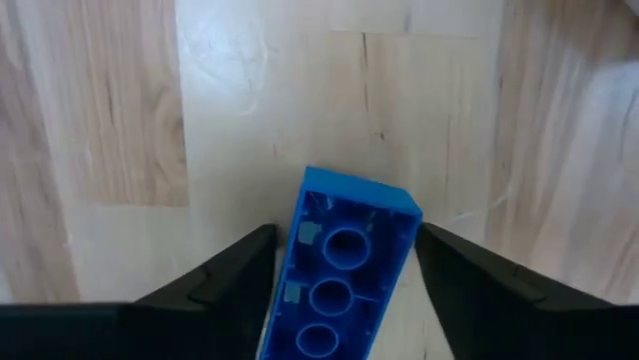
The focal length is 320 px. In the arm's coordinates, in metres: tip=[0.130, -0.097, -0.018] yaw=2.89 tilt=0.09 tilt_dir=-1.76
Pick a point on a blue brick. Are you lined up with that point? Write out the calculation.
Blue brick: pixel (343, 270)
Where the gripper would land: (351, 239)
Gap right in the picture ≈ -0.004 m
Gap up in the picture ≈ 0.002 m
Picture right, in the arm's axes = (cos(yaw), sin(yaw)) = (cos(2.89), sin(2.89)) = (-0.969, 0.249)
Picture up, in the arm's axes = (-sin(yaw), cos(yaw)) = (-0.249, -0.969)
Move = gap right × picture right + gap up × picture up = -0.004 × (-0.969, 0.249) + 0.002 × (-0.249, -0.969) = (0.003, -0.003) m
Target = tip + move = (0.130, -0.097) + (0.003, -0.003) = (0.133, -0.100) m
Distance to move = √(0.003² + (-0.003)²) = 0.004 m
Lined up (within 0.02 m)? 0.004 < 0.02, so yes
